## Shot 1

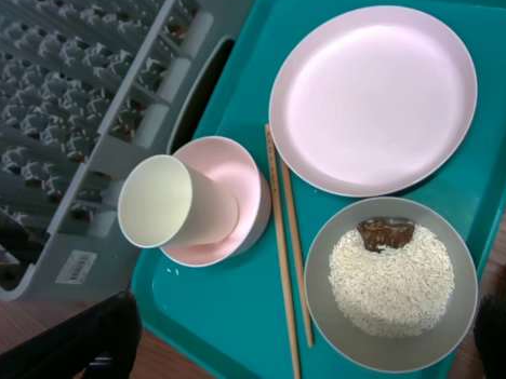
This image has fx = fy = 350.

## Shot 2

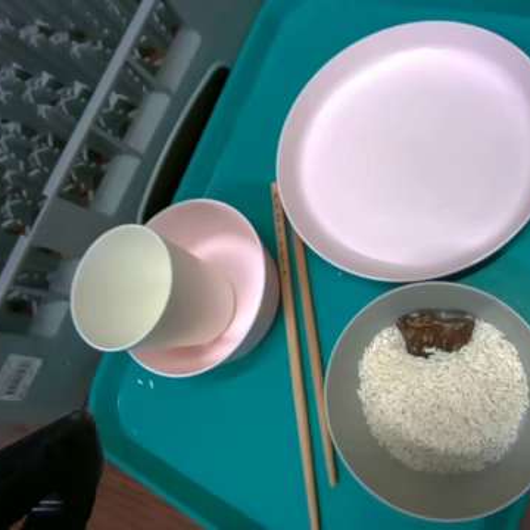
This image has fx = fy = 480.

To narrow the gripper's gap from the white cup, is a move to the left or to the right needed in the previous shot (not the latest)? Left
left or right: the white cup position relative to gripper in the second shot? Left
